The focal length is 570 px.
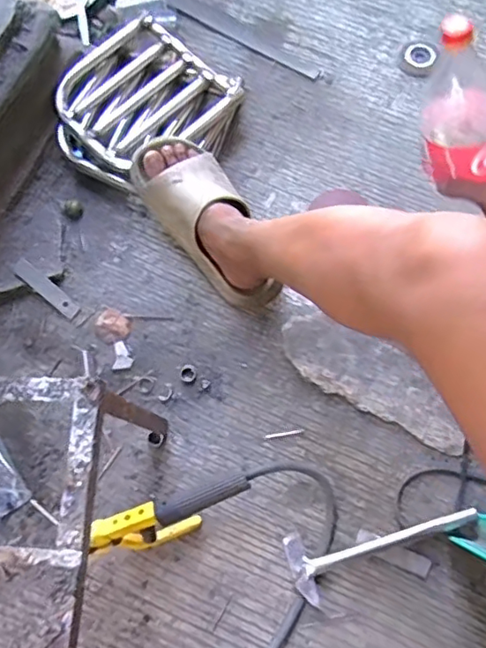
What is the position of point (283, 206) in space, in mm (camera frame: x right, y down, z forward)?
(66, -191, 916)

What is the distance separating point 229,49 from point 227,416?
0.649 m

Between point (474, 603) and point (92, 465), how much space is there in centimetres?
53.8

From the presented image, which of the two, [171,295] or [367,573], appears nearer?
[367,573]

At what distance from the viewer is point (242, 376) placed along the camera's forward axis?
0.844 meters

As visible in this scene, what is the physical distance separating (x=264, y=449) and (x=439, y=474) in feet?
0.802

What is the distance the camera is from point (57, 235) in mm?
914

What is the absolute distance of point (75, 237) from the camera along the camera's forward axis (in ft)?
3.003

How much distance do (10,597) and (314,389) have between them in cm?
49.3

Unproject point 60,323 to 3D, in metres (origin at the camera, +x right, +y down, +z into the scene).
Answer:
(-0.279, -0.002, 0.884)

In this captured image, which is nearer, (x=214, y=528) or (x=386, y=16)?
(x=214, y=528)

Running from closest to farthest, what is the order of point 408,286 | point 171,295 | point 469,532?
1. point 408,286
2. point 469,532
3. point 171,295

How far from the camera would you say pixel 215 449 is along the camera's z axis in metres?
0.818

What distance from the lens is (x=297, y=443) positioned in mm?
810

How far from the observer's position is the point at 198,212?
809 millimetres

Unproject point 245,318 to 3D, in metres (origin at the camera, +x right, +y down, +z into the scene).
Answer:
(0.005, -0.009, 0.872)

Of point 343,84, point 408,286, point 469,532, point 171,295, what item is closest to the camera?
point 408,286

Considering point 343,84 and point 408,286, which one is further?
point 343,84

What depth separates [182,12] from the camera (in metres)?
1.026

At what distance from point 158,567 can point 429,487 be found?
38.2cm

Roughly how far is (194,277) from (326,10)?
0.564 metres

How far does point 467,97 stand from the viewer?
0.648m

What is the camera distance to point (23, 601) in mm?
779
